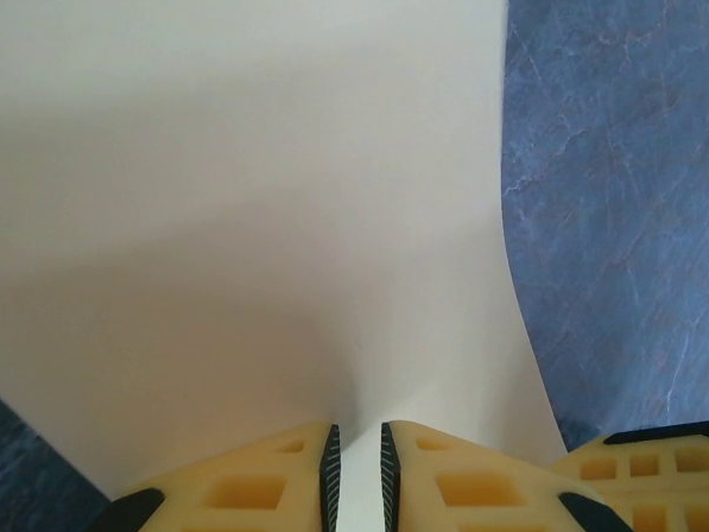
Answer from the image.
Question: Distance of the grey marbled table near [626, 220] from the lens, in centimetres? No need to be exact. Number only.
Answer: 17

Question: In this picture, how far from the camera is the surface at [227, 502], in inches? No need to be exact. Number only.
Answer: 3

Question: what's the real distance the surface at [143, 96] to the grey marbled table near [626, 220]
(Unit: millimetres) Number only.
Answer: 166

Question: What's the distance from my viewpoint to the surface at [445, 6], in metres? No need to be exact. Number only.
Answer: 0.10

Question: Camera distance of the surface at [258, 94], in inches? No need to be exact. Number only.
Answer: 3

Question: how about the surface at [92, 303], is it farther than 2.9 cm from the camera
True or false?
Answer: true

